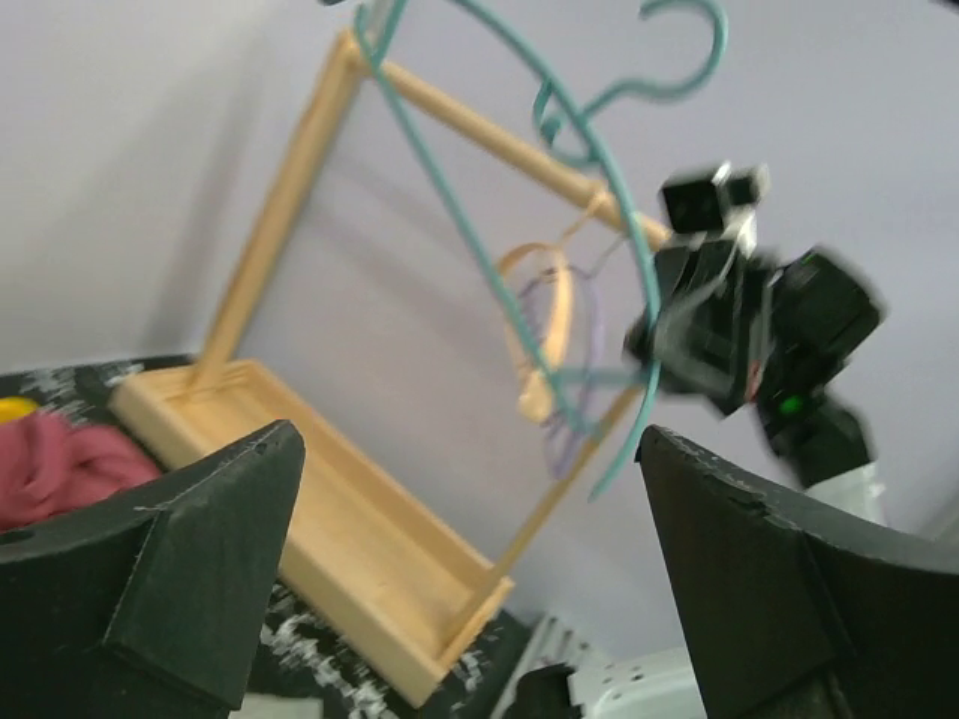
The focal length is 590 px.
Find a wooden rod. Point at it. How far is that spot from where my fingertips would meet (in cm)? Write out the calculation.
Where the fingertips would meet: at (474, 441), depth ≈ 14.9 cm
Wooden rod: at (310, 143), depth ≈ 74.5 cm
Forward = object depth − fingertip depth = 74.5 − 14.9 = 59.6 cm
Right of the fingertips ≈ -21.7 cm
Down from the fingertips ≈ -30.4 cm
Distance = √(forward² + right² + down²) = √(59.6² + (-21.7)² + (-30.4)²) = 70.3 cm
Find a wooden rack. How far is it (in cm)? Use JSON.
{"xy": [370, 557], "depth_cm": 80.8}
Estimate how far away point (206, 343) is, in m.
0.852
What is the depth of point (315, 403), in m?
1.025
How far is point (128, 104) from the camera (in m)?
0.668
